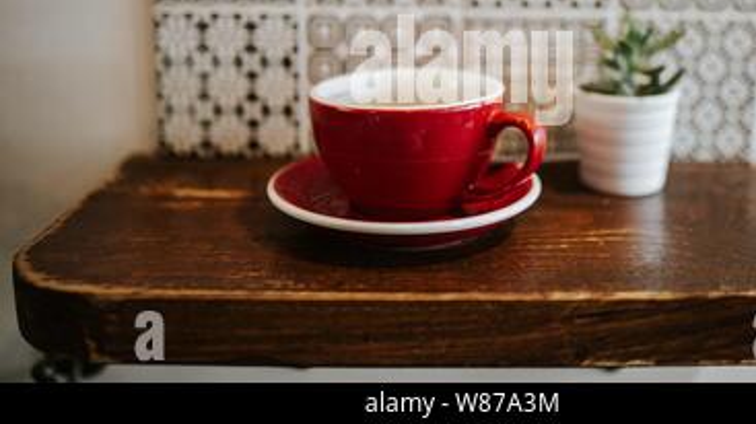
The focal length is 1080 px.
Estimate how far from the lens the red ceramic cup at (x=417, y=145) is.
approx. 569mm
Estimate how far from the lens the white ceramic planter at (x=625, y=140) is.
approx. 665mm
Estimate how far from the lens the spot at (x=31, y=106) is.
approx. 734mm
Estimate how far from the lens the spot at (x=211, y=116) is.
approx. 729mm
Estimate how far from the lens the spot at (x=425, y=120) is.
approx. 565mm
